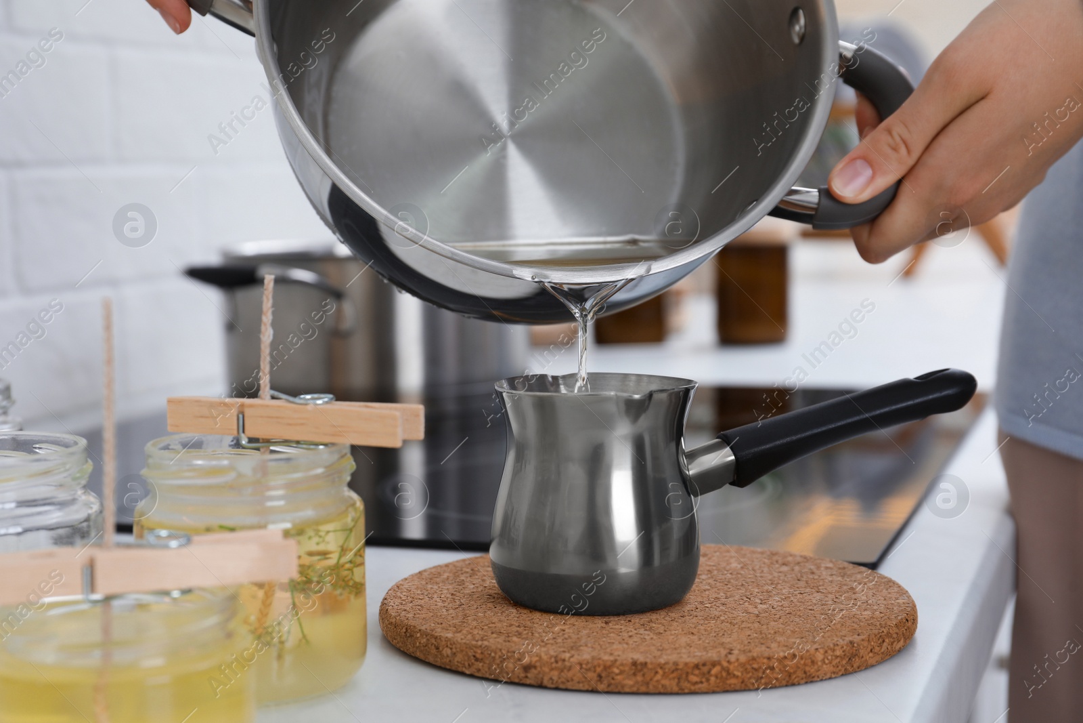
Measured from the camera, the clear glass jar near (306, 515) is 22 inches away.
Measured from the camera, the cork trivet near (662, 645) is 23 inches away.
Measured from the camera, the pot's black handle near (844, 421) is 26 inches away.
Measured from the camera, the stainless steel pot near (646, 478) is 24 inches away.
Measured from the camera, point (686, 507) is 24 inches away.
